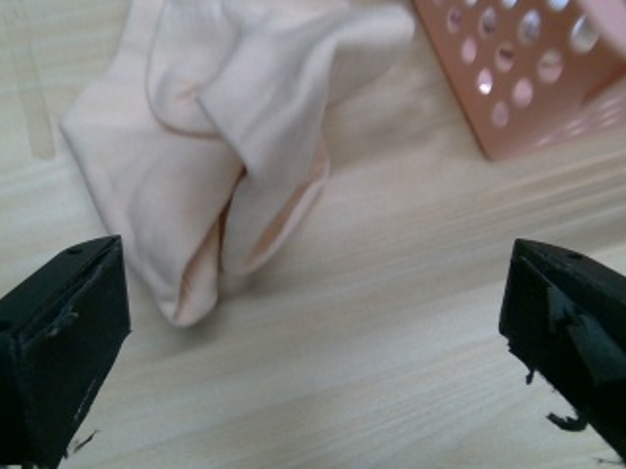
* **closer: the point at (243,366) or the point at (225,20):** the point at (243,366)
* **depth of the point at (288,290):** 17.0 cm
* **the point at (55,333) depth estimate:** 6.5 cm
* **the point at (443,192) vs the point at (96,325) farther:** the point at (443,192)
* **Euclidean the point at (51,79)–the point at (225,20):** 8.3 cm
